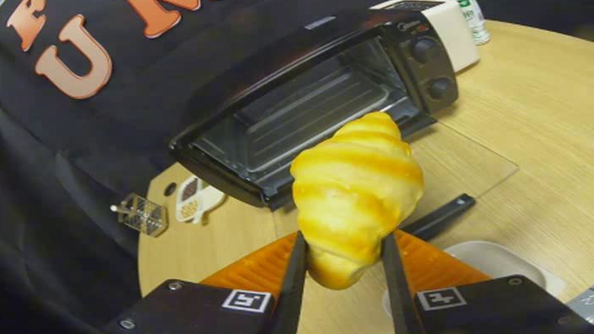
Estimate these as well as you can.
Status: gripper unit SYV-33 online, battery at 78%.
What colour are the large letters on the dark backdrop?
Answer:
Orange
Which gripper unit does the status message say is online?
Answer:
SYV-33
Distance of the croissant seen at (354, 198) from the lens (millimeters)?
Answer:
~125 mm
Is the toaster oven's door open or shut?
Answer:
Open
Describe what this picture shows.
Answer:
A gripper holds a croissant in front of a black toaster oven on a wooden table, with a grater and other items nearby and a dark cloth with large orange letters behind.
